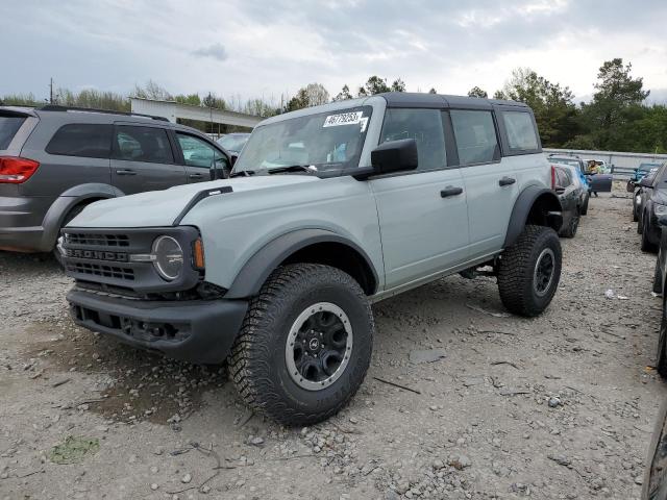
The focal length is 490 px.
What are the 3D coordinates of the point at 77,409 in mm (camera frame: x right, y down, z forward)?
(-1499, 937, 2898)

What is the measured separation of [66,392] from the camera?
3.10m

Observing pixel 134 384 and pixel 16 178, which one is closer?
pixel 134 384

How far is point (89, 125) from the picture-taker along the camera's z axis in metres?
5.65

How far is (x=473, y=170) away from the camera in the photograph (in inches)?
157

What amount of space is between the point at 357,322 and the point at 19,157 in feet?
13.7

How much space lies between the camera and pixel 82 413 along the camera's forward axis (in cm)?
287

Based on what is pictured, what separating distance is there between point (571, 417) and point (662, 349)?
1.00 metres

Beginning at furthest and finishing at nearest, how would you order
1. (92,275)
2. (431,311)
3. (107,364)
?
1. (431,311)
2. (107,364)
3. (92,275)

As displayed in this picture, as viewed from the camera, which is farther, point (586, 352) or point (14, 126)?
point (14, 126)

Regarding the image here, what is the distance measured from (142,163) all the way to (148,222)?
4075mm

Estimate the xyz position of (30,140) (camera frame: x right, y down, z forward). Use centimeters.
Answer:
(-312, -113, 511)

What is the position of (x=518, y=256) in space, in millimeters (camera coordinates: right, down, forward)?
(1624, 59, 4344)

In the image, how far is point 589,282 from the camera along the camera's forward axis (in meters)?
6.11

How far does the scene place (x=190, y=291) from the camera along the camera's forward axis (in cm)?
245

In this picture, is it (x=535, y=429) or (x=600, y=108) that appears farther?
(x=600, y=108)

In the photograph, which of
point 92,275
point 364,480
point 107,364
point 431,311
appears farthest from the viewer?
point 431,311

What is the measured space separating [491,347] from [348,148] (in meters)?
1.99

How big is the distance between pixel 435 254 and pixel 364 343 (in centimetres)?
106

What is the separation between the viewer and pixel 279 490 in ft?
7.44

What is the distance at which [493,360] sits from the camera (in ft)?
12.2

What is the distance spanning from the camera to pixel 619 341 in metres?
4.16

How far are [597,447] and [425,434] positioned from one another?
0.90m
